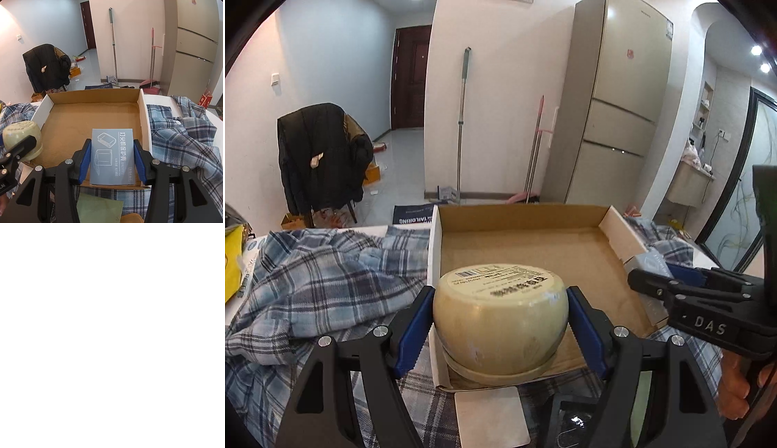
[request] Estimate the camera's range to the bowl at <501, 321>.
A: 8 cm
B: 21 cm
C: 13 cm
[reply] A
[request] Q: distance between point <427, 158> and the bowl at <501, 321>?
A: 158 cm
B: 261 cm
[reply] A
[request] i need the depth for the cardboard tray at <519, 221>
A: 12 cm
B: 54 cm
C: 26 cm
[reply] C
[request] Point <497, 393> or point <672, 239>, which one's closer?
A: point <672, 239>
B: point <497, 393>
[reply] B
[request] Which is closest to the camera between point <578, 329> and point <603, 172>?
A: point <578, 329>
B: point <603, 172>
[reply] A
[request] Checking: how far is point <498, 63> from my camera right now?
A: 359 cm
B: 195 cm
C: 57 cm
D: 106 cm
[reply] D
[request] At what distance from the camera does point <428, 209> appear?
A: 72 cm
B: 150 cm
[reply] B
